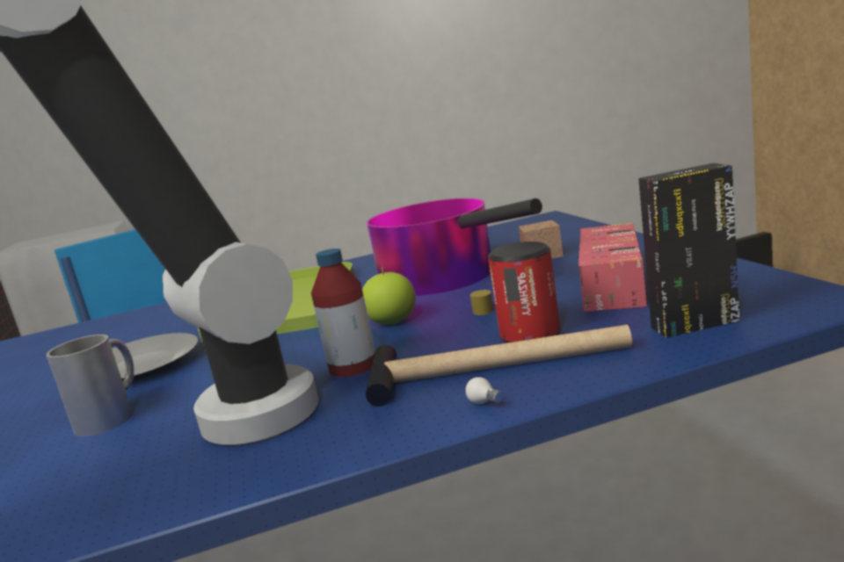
farther from camera: the hammer seen at x=485, y=358 or the spot at x=588, y=313? Answer in a sentence. Answer: Of the hammer seen at x=485, y=358 and the spot at x=588, y=313, the camera is farther from the spot at x=588, y=313.
Let me know the depth of the box seen at x=611, y=268. Answer in a sentence. Answer: The box seen at x=611, y=268 sits 0.838 meters from the camera.
How far is the can seen at x=524, y=291 located from the box seen at x=611, y=268? Answer in a sentence. Answer: The can seen at x=524, y=291 and the box seen at x=611, y=268 sit about 0.141 meters from each other.
the depth at the can seen at x=524, y=291? Answer in a sentence. Answer: From the lens, the can seen at x=524, y=291 is about 0.769 meters away.
Estimate the camera's range to the mug seen at x=92, y=383. Answer in a sentence. Answer: The estimated depth of the mug seen at x=92, y=383 from the camera is 0.750 meters.
Along the viewing direction, how far away is the spot at x=565, y=50? Answer in a sentence. Answer: Along the camera's viewing axis, the spot at x=565, y=50 is 3.257 meters out.
